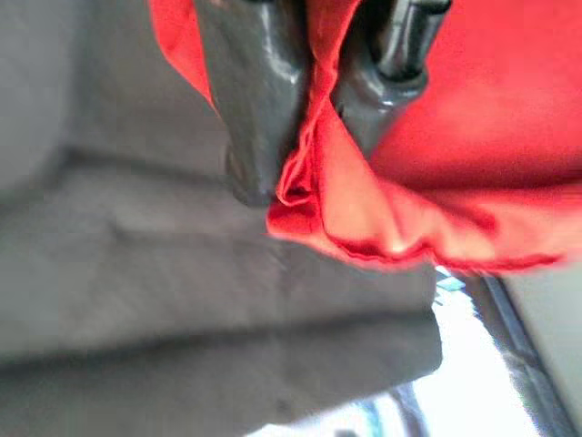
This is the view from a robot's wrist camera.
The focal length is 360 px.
What distance is the point at (365, 330) from the camera at?
A. 926 mm
B. 1957 mm
C. 207 mm
D. 438 mm
=> A.
What's the extra depth of the point at (470, 257) beyond the red fabric at (364, 209)?
A. 2 mm
B. 5 mm
C. 24 mm
D. 11 mm
=> C.
Looking at this photo, is the point at (311, 411) or the point at (352, 249) farther from where the picture was taken?
A. the point at (311, 411)
B. the point at (352, 249)
=> A.
When you look at this picture and think about how far things are from the camera, which would you say is nearer, the point at (254, 324) or the point at (285, 202)?
A. the point at (254, 324)
B. the point at (285, 202)
=> B.
